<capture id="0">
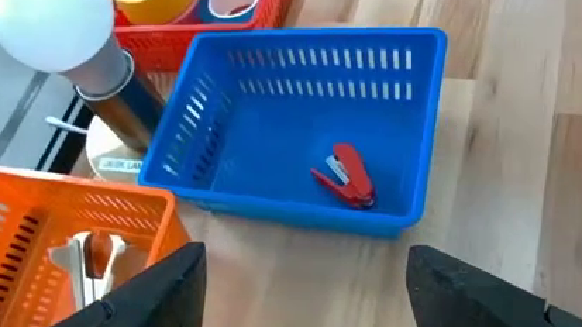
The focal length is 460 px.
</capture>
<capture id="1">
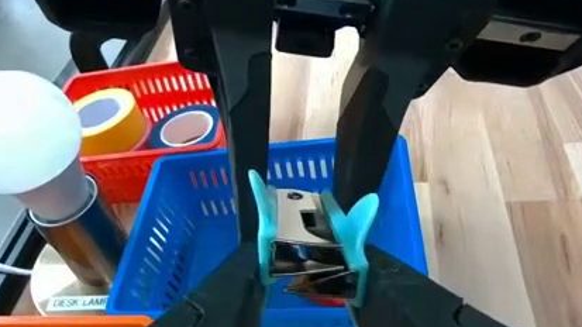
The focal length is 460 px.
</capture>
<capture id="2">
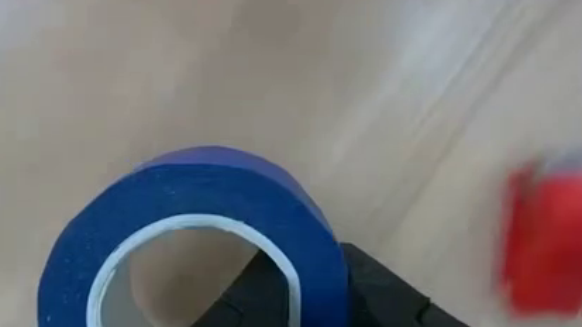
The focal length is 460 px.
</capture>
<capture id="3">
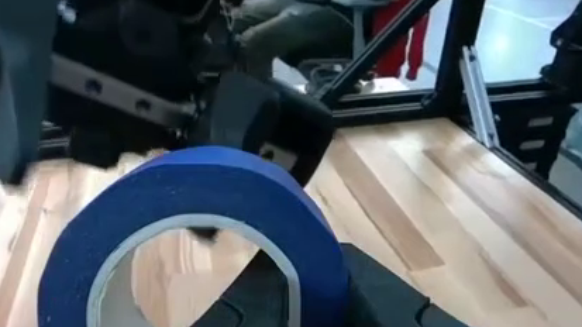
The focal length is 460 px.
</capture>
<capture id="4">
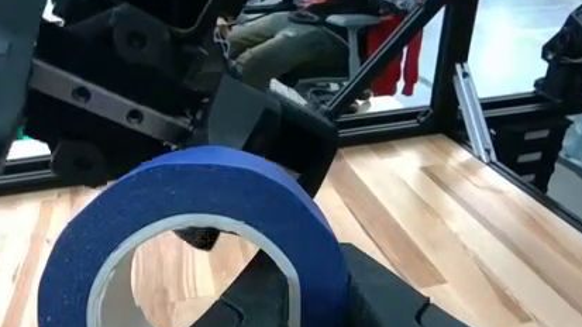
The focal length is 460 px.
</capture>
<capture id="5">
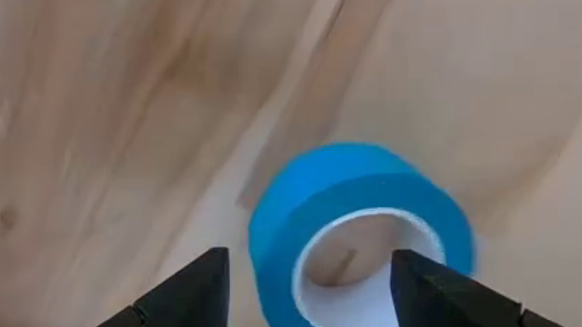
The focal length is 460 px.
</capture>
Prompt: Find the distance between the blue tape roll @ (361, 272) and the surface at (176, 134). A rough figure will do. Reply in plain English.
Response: Roughly 8 cm.

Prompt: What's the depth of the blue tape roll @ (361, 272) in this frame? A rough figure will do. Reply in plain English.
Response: The blue tape roll @ (361, 272) sits about 16 cm away.

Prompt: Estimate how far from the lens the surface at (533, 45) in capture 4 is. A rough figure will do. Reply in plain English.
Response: Estimated at 302 cm.

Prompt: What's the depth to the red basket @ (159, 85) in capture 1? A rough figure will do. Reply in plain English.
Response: Somewhere near 39 cm.

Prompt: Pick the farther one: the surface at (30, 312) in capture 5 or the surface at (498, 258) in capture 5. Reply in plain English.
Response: That would be the surface at (498, 258) in capture 5.

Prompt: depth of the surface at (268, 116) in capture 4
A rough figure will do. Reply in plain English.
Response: It's about 18 cm away.

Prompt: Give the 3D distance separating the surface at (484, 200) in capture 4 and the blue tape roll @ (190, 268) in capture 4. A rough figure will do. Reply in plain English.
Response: The distance is about 37 cm.

